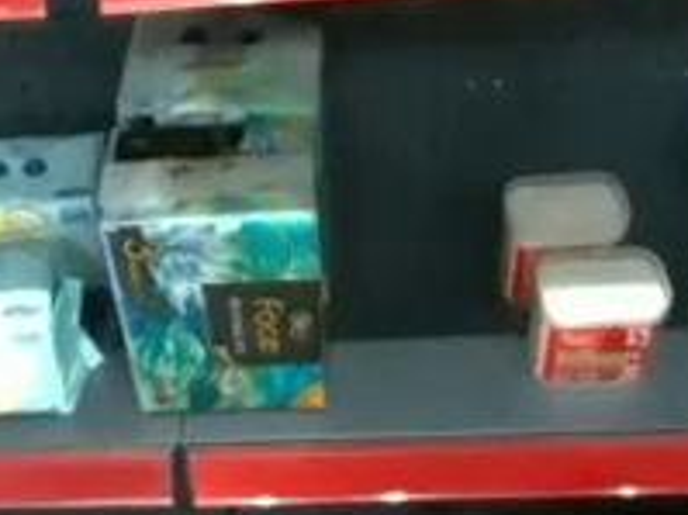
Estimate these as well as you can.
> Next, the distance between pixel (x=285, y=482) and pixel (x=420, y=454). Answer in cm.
9.4 cm
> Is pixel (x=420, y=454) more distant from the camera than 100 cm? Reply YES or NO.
NO
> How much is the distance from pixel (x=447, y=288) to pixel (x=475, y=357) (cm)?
7.4 cm
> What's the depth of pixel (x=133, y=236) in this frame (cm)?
66.5 cm
